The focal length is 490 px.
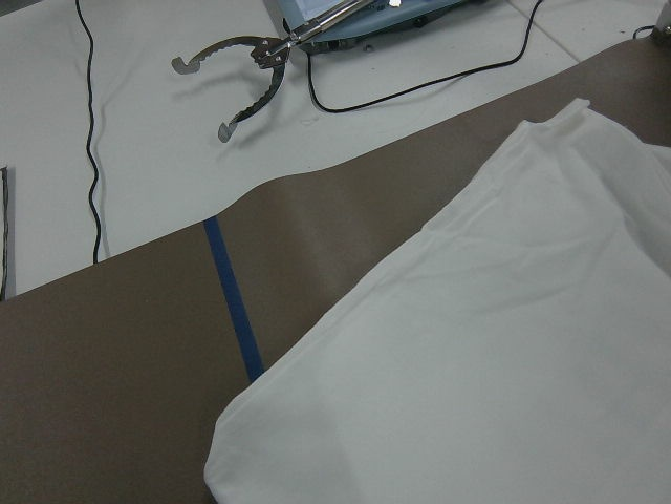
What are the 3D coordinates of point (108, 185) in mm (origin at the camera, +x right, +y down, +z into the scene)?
(-252, -77, 540)

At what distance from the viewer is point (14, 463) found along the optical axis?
0.909ft

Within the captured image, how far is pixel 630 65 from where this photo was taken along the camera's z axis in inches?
14.37

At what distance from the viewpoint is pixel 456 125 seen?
362mm

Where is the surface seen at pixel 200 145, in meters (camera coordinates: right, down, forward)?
(-0.153, -0.123, 0.550)

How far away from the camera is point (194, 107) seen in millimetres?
587

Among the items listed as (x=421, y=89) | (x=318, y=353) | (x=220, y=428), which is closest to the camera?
(x=220, y=428)

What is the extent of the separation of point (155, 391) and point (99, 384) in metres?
0.038

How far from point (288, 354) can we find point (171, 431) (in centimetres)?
7.8

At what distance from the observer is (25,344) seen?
0.319 meters

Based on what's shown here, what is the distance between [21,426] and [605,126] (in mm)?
413

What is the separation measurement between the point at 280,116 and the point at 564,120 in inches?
12.72

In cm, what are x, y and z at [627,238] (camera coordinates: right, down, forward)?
(17.4, -1.0, 29.0)

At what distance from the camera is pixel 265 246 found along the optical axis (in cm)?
33.1

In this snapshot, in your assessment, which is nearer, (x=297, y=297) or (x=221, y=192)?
(x=297, y=297)

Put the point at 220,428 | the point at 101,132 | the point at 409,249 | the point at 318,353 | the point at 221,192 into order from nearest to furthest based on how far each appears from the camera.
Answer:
the point at 220,428 < the point at 318,353 < the point at 409,249 < the point at 221,192 < the point at 101,132

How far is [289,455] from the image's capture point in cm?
25.5

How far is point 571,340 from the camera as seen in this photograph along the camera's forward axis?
0.263 meters

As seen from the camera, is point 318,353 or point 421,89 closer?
point 318,353

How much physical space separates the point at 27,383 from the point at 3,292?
0.228 metres

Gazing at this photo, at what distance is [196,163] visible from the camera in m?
0.537

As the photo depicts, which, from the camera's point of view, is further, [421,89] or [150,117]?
[150,117]

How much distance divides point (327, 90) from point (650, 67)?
32.5cm
